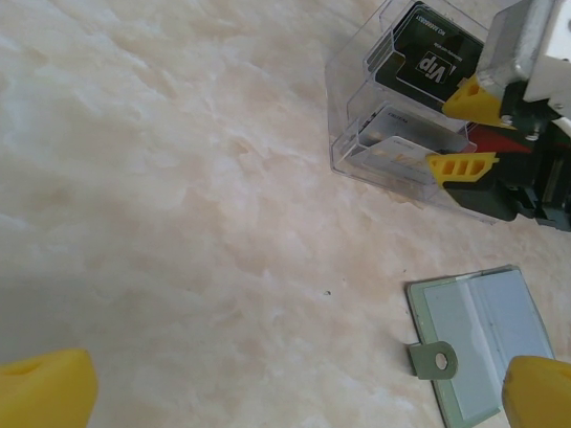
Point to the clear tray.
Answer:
(389,85)

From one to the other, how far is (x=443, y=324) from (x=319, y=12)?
290 millimetres

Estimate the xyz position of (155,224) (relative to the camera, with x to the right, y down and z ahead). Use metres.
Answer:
(-0.069, 0.006, 0.222)

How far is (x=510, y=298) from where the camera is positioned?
349 mm

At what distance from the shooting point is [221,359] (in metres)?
0.21

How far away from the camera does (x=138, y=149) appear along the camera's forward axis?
23.3 centimetres

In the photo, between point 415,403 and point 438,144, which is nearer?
point 415,403

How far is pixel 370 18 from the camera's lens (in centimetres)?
40.5

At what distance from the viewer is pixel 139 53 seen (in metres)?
0.26

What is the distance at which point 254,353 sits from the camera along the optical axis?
0.22 metres

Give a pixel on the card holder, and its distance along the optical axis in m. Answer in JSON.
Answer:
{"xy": [482, 340], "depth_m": 0.312}

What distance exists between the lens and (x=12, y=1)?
228mm

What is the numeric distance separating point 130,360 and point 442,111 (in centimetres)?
28.4

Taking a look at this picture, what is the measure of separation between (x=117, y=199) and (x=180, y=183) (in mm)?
37

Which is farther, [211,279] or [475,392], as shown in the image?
[475,392]

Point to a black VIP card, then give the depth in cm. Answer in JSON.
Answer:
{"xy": [431, 59], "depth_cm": 29.2}

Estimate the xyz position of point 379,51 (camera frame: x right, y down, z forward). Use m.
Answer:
(0.066, -0.114, 0.288)

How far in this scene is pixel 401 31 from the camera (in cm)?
27.4

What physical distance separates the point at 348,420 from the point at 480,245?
0.22 metres

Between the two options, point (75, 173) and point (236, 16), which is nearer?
point (75, 173)
